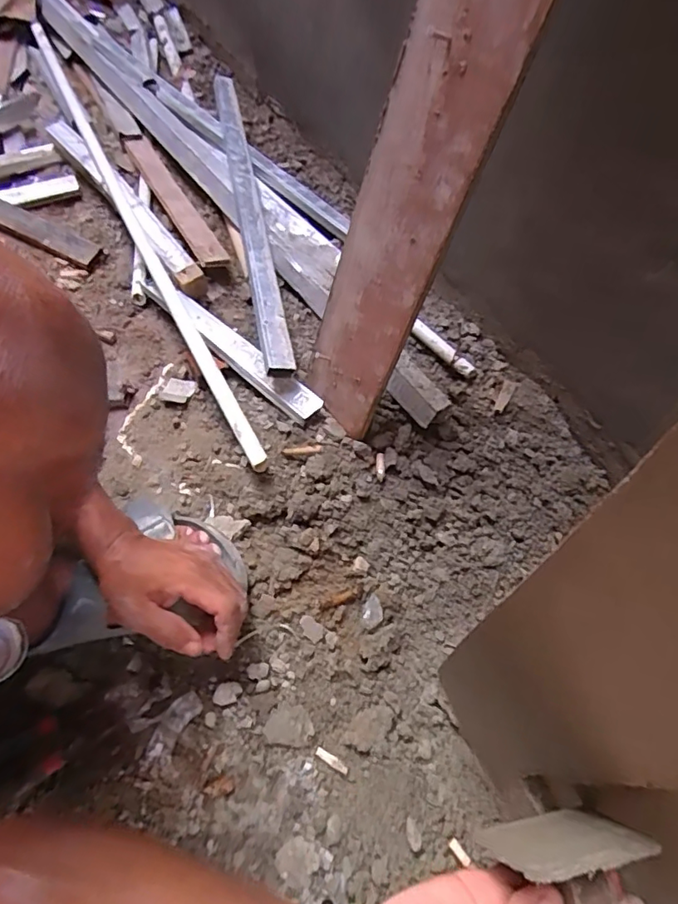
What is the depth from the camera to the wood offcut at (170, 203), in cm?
75.6
